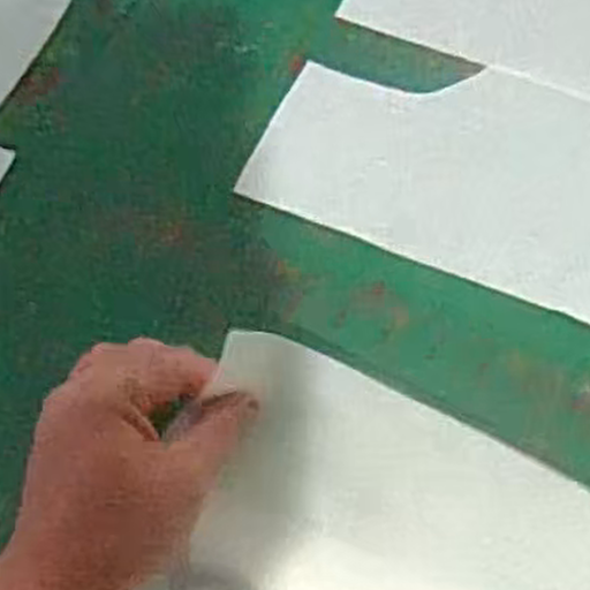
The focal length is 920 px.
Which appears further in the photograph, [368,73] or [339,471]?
[368,73]

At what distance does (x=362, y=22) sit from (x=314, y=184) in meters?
0.157

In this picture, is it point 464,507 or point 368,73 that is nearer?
point 464,507

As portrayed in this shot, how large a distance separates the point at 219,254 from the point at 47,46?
0.216 metres

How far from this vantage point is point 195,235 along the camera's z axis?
587mm

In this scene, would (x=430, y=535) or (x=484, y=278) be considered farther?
(x=484, y=278)

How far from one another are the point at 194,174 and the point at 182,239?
52 mm

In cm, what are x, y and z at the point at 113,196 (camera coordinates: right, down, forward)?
(-11.6, -6.1, 60.0)

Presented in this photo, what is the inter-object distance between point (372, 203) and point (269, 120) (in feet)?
0.326

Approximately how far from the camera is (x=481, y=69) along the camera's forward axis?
656 mm

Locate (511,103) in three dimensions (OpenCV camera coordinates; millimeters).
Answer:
(144, -125, 632)

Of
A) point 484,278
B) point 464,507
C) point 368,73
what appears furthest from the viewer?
point 368,73

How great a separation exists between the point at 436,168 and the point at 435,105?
4.8cm

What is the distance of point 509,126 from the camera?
62.5 centimetres

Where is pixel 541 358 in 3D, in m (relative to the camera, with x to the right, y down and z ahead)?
(0.145, 0.039, 0.541)

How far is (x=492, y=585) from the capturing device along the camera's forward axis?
438 mm

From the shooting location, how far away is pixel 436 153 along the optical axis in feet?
2.011

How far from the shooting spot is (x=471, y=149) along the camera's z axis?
617 mm

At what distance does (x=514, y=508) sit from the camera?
1.436 feet

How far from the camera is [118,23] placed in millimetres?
688

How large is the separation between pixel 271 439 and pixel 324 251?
15.6 cm

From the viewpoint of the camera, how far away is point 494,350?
539 mm

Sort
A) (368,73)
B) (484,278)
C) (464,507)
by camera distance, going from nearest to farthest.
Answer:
1. (464,507)
2. (484,278)
3. (368,73)
